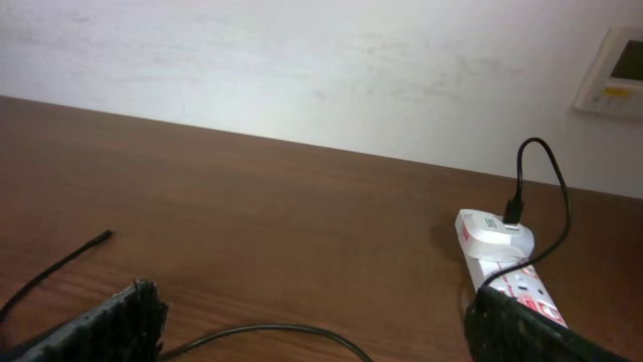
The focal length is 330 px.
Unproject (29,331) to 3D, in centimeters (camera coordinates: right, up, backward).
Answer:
(-22.7, -11.9, -25.4)

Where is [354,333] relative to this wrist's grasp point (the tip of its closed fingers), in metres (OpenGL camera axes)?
(0.031, -0.100, -0.191)

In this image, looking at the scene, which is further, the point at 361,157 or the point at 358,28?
the point at 361,157

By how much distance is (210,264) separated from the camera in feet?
1.10

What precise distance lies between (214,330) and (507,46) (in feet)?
1.86

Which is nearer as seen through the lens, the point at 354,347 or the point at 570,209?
the point at 354,347

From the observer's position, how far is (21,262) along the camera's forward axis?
31.1 cm

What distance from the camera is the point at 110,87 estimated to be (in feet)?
2.13

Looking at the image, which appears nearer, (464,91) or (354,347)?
(354,347)

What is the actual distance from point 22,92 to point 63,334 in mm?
877

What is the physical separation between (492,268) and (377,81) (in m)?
0.36

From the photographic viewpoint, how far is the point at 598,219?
1.677ft

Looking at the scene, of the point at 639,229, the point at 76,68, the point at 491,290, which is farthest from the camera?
the point at 76,68

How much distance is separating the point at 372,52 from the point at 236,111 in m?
0.28

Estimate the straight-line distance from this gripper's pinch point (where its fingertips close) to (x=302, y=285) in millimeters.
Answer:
243

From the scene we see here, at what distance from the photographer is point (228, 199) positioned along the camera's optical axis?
446 millimetres

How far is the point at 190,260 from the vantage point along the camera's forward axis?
0.34m

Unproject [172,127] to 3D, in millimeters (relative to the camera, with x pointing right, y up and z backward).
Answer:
(-289, 104, -643)

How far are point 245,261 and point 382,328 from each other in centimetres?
15.2

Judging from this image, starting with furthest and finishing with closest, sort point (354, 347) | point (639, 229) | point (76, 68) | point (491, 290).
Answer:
point (76, 68), point (639, 229), point (354, 347), point (491, 290)

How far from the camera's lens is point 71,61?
63.4 centimetres

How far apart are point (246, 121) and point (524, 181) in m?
0.54

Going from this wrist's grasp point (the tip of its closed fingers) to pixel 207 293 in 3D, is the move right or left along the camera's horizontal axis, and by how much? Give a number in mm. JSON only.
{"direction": "left", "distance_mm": 104}

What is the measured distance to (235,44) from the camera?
1.880 feet

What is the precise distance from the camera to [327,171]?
552 millimetres

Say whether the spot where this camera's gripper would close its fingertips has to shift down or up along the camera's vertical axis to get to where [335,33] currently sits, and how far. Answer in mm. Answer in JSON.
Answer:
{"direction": "up", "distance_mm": 278}

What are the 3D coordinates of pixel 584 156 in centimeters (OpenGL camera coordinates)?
(47.3, 4.2, -57.5)
